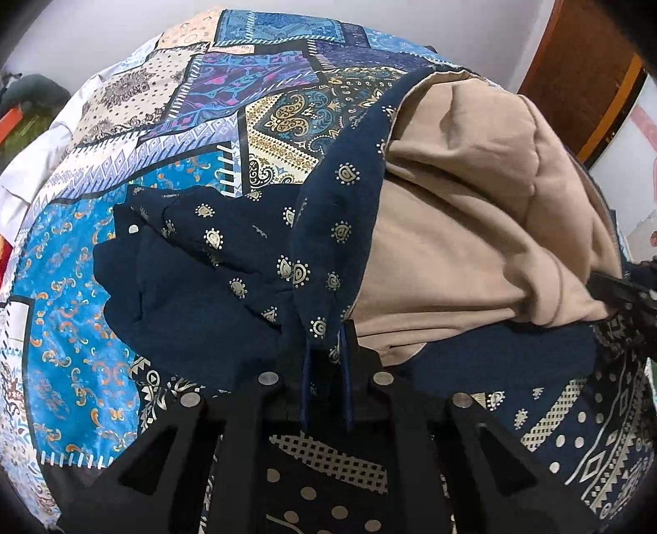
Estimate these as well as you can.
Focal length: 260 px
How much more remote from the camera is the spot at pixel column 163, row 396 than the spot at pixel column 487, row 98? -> 3.4 centimetres farther.
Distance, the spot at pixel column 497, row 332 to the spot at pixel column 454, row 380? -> I'd say 3.7 centimetres.
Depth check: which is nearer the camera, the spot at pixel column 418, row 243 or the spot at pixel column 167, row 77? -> I'd say the spot at pixel column 418, row 243.
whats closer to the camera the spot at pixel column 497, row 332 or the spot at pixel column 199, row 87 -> That would be the spot at pixel column 497, row 332.
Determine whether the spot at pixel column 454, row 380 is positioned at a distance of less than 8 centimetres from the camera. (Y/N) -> N
